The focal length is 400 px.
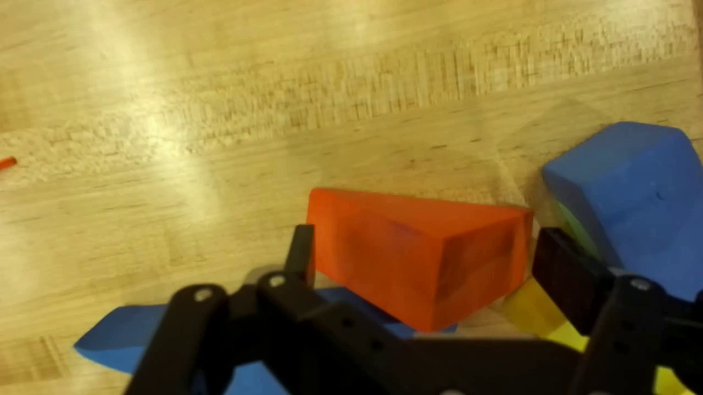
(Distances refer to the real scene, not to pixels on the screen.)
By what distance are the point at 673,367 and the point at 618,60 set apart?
0.397 feet

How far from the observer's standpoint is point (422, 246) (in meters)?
0.148

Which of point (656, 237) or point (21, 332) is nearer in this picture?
point (656, 237)

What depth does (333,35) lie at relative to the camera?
17.2 cm

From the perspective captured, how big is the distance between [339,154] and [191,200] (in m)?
0.075

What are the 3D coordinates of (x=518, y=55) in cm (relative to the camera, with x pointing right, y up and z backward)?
(7.1, 6.1, -17.1)

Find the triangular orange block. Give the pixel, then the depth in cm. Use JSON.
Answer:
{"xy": [379, 252], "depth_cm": 16.1}

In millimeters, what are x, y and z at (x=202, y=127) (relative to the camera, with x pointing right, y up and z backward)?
(-69, 33, -185)

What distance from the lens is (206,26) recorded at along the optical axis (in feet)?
0.570

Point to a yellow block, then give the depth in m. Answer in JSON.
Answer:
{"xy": [535, 309], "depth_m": 0.172}

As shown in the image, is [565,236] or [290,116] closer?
[565,236]

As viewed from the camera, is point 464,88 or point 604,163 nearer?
point 604,163

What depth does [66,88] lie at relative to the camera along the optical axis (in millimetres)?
183

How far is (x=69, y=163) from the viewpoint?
0.192 m

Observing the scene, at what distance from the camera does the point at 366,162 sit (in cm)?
18.6

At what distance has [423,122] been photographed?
0.591 feet

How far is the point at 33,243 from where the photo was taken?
204 mm

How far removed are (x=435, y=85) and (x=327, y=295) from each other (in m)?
0.110

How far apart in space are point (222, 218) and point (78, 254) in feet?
0.256
